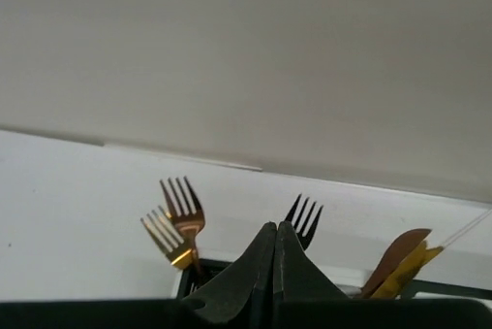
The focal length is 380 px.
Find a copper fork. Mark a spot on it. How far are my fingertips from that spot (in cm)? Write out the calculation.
Where the fingertips would meet: at (278, 231), depth ≈ 14.9 cm
Copper fork: at (186, 216), depth ≈ 30.8 cm
Ahead = object depth - fingertip depth = 30.8 - 14.9 = 15.9 cm
Right of the fingertips ≈ -8.0 cm
Down from the fingertips ≈ 0.9 cm
Distance = √(ahead² + right² + down²) = √(15.9² + (-8.0)² + 0.9²) = 17.8 cm
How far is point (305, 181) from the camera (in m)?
0.516
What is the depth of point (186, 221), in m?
0.308
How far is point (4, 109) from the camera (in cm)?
49.5
